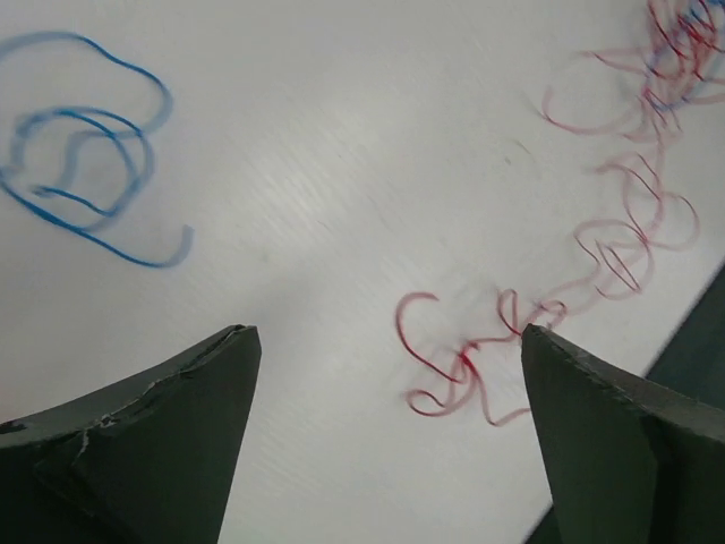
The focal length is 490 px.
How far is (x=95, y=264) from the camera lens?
26.8cm

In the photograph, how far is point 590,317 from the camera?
0.391 m

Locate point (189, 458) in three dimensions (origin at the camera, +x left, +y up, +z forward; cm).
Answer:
(3.6, -3.8, 10.2)

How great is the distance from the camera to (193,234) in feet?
0.929

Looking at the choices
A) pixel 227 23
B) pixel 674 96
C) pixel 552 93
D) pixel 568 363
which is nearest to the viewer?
pixel 568 363

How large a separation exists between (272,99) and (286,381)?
6.77 inches

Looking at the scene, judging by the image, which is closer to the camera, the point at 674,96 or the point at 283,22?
the point at 283,22

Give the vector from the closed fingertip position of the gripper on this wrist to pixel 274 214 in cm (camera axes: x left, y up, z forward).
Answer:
(6.1, 5.4, 14.9)

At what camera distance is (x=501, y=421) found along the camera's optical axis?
0.369m

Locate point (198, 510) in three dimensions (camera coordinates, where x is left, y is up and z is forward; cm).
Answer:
(3.5, -5.2, 10.7)

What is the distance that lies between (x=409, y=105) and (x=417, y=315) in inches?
5.56

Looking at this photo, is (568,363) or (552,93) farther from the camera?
(552,93)

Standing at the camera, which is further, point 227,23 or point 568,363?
point 227,23

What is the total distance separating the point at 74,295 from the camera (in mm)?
265

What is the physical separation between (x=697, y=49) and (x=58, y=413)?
0.523 m

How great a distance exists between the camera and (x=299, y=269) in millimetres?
306

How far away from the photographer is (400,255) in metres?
0.328

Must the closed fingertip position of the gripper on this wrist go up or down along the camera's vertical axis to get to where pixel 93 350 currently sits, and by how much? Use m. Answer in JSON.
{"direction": "down", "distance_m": 0.023}

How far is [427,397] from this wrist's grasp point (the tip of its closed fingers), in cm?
21.2

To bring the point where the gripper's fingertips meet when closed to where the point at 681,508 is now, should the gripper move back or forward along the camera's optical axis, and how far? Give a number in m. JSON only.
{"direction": "back", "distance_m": 0.086}

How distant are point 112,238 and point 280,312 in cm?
10.0

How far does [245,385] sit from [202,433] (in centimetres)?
3.0

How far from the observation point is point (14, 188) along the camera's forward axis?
0.828 feet

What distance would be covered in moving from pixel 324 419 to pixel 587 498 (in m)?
0.242

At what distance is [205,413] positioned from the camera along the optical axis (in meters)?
0.110

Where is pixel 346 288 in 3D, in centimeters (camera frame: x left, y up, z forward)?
(1.0, -1.1, 31.7)

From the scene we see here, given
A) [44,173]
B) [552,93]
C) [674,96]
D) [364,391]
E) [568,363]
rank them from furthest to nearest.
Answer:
1. [674,96]
2. [552,93]
3. [364,391]
4. [44,173]
5. [568,363]
